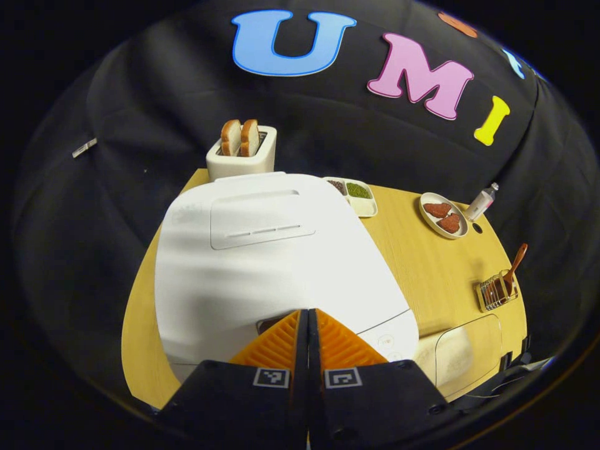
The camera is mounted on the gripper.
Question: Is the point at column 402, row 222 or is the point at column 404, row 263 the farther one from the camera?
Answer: The farther one is the point at column 402, row 222.

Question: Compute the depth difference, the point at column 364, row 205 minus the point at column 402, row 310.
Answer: The point at column 364, row 205 is 39.1 centimetres farther back.

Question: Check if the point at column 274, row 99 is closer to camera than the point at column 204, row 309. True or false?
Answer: False.

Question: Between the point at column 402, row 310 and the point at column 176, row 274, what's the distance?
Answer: About 22.1 centimetres apart.

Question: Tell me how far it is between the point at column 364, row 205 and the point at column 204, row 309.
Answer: About 50.2 centimetres.

